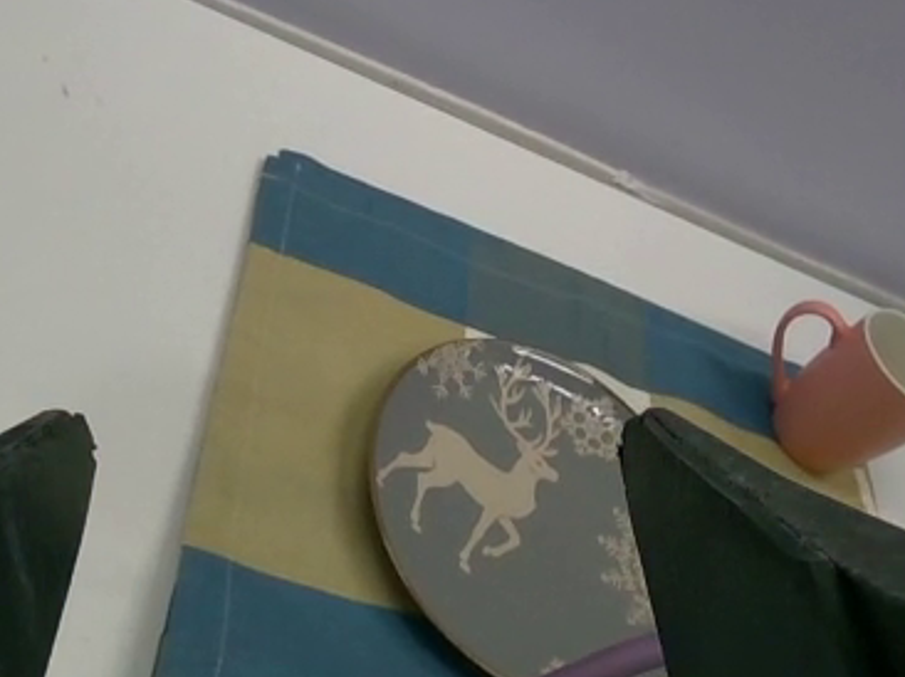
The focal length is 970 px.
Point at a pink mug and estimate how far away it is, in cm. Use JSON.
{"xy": [886, 384], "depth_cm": 59.3}
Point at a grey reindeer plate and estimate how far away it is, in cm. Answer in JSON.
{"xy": [495, 455], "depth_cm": 54.5}
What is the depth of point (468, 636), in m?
0.459
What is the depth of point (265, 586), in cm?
44.1
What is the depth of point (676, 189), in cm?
81.1
